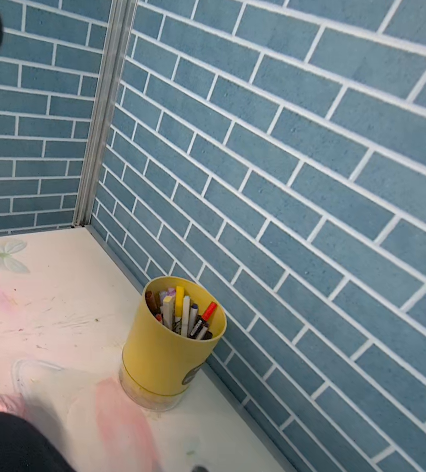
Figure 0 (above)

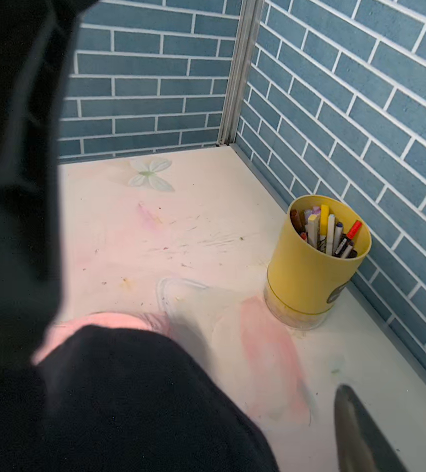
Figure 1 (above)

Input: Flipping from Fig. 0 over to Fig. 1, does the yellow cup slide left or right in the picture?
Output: right
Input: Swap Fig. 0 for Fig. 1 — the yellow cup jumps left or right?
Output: right
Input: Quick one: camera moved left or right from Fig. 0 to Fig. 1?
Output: left
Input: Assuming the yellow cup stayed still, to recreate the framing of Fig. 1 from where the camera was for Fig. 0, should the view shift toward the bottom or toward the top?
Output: toward the bottom
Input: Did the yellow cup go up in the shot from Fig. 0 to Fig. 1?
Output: yes
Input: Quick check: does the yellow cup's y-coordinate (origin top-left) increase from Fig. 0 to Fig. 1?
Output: no
